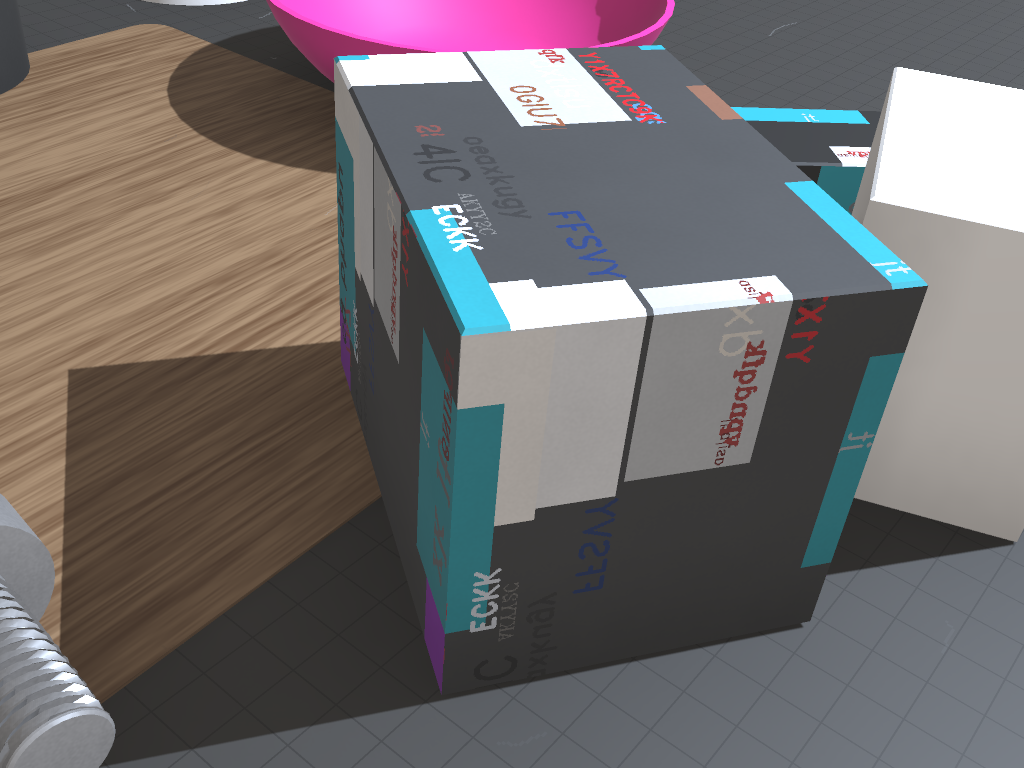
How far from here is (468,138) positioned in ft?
0.743

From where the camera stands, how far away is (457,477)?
18.7cm

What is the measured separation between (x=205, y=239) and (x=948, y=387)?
9.30 inches

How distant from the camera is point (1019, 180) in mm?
250

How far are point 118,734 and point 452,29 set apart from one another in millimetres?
388

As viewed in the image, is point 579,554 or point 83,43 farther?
point 83,43

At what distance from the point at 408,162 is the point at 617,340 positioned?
64mm

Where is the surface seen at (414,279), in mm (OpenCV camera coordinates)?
(-18, -19, 199)

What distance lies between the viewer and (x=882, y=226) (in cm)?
24.0

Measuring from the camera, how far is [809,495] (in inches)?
8.60

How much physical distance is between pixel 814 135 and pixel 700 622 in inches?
8.02

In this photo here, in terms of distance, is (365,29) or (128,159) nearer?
(128,159)

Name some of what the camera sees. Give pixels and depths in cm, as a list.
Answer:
- box [968,307]: 24.4 cm

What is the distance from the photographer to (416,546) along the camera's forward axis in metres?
0.230

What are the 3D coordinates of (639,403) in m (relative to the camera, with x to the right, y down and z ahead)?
(0.022, 0.003, 0.189)

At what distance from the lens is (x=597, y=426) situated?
0.190 m

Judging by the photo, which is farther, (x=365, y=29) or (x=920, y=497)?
(x=365, y=29)

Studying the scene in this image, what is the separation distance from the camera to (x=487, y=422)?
182 mm
